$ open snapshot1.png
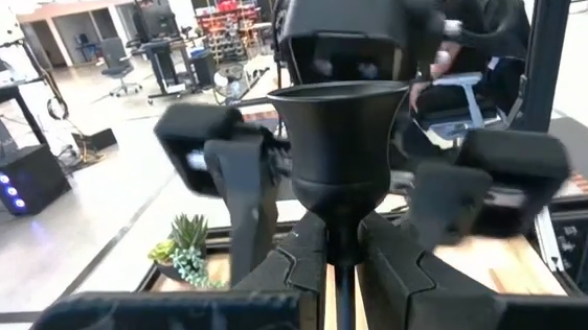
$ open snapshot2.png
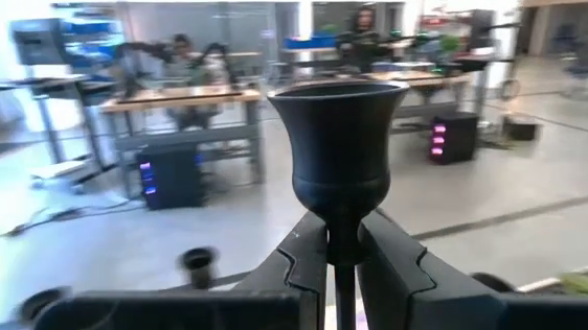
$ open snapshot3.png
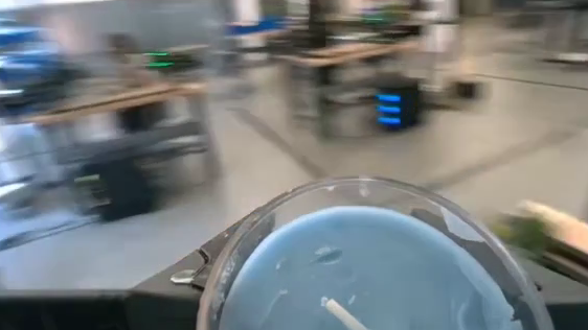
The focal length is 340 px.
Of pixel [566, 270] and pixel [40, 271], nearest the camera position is pixel [566, 270].
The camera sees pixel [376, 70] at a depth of 12.5 ft.
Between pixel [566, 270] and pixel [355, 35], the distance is 11.0 ft.
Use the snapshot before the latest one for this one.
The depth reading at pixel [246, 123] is 10.4 ft.
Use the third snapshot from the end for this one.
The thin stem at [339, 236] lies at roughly 0.3 ft from the camera.
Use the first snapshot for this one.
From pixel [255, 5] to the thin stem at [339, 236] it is 18.5 ft.
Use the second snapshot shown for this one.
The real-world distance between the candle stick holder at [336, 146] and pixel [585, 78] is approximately 21.3 ft.
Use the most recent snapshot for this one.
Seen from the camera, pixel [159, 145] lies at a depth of 10.0 ft.
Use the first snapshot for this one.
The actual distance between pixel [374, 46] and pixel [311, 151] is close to 0.2 ft.
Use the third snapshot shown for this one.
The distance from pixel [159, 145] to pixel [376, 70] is 7.9 ft.
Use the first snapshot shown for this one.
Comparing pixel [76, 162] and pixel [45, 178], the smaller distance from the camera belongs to pixel [45, 178].
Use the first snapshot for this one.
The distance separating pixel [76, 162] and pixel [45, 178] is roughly 2.5 ft.
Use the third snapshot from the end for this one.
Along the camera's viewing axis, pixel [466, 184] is 0.4 ft out.
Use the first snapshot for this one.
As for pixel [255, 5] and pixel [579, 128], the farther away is pixel [255, 5].
